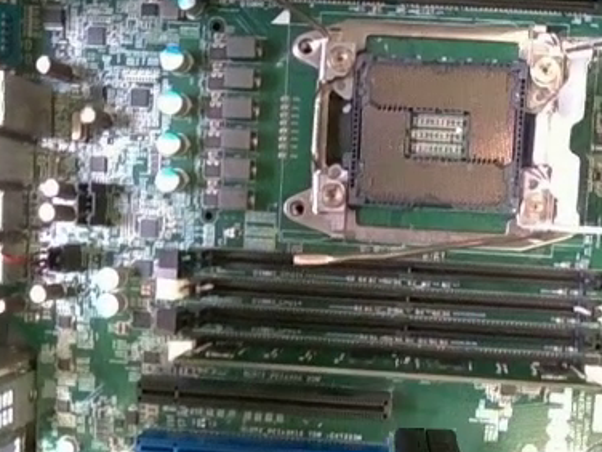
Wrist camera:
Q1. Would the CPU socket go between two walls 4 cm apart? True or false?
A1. false

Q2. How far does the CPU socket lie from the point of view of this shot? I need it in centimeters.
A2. 21.8

